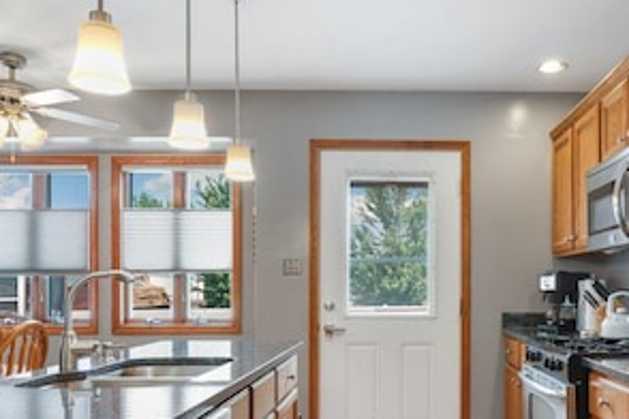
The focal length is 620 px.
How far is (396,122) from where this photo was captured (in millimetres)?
4111

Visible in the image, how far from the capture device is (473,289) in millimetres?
3900

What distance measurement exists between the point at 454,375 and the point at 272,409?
1844 mm

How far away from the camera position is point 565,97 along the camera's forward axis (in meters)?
4.01

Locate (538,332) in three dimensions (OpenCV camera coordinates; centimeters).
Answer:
(127, 70, 332)

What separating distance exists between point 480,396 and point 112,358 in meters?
2.36

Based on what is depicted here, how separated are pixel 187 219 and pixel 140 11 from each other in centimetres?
160

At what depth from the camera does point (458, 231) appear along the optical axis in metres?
3.98

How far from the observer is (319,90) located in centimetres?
420

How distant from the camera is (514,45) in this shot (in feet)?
11.0

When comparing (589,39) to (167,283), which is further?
(167,283)

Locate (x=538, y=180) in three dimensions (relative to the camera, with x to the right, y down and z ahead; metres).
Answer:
(1.48, -0.18, 3.95)

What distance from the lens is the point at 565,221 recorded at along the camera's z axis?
357 centimetres

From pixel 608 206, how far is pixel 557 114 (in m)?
1.40

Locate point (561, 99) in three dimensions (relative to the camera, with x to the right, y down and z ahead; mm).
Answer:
(1638, -715, 4009)

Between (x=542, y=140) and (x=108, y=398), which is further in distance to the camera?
(x=542, y=140)

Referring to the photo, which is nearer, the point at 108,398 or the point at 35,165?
the point at 108,398

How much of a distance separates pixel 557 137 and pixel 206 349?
252cm

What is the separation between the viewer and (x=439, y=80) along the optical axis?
3.90 meters

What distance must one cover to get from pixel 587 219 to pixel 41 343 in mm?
3073

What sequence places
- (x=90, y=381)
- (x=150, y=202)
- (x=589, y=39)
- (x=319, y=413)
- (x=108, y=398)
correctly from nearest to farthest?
(x=108, y=398)
(x=90, y=381)
(x=589, y=39)
(x=319, y=413)
(x=150, y=202)

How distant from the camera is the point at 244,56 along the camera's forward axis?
3.69 meters

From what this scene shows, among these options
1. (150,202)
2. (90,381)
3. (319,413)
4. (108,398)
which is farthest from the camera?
(150,202)
